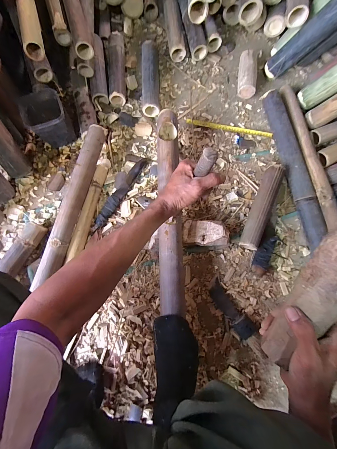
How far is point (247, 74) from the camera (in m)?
0.703
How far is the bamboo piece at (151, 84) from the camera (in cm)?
72.1
